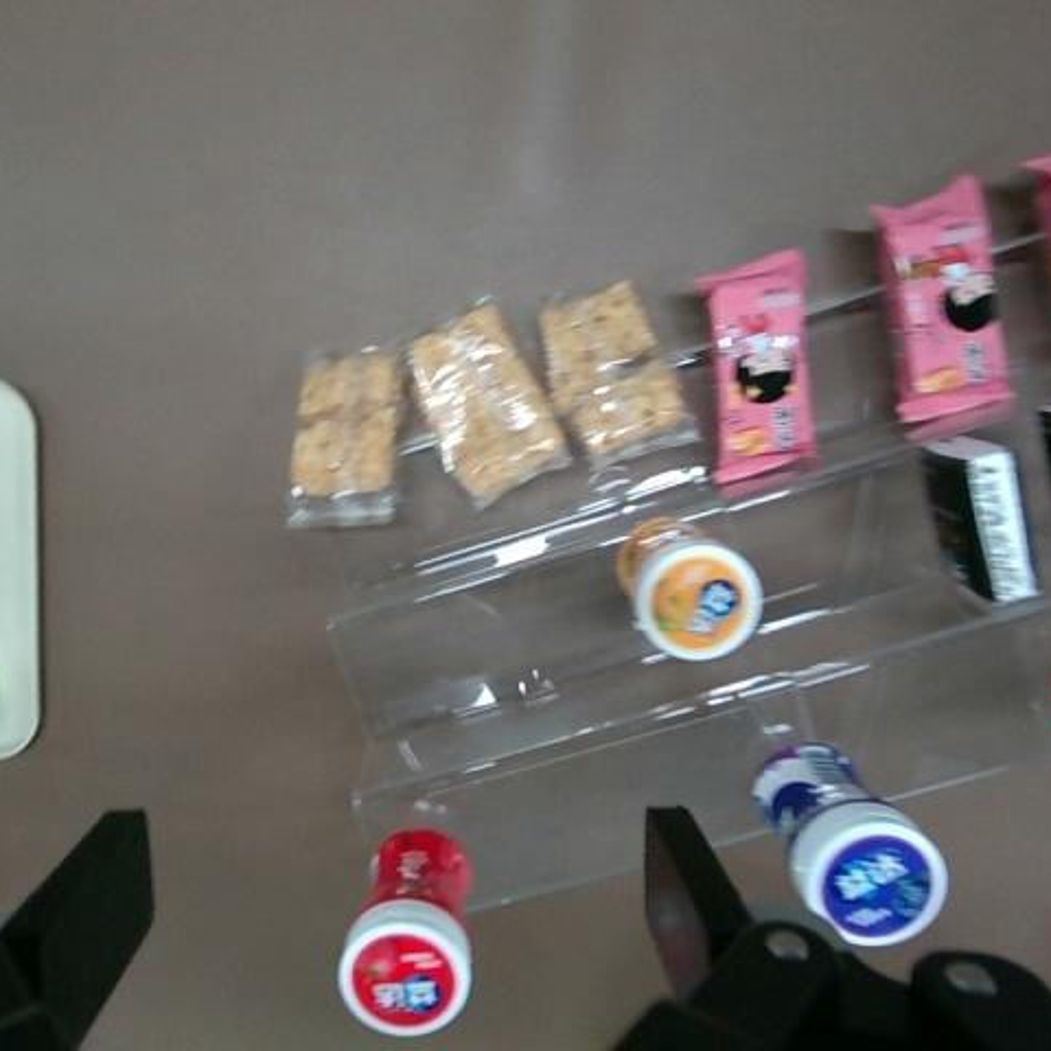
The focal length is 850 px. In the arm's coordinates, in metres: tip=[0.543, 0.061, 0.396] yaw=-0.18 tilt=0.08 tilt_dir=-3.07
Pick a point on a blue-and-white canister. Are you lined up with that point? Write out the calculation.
Blue-and-white canister: pixel (865, 870)
Going straight down, the gripper lands at: (496, 516)
Offset right in the image ≈ 0.157 m
Offset up in the image ≈ -0.114 m
Image right, in the arm's axes = (cos(yaw), sin(yaw)) = (cos(-0.18), sin(-0.18)) = (0.984, -0.179)
Image up, in the arm's axes = (-sin(yaw), cos(yaw)) = (0.179, 0.984)
Move = offset right · image right + offset up · image up = 0.157 · (0.984, -0.179) + (-0.114) · (0.179, 0.984) = (0.134, -0.140) m
Goal = tip + move = (0.543, 0.061) + (0.134, -0.140) = (0.677, -0.079) m
Length of the move = √(0.134² + (-0.140)²) = 0.194 m
Lined up (within 0.02 m)? 0.194 ≥ 0.02, so no
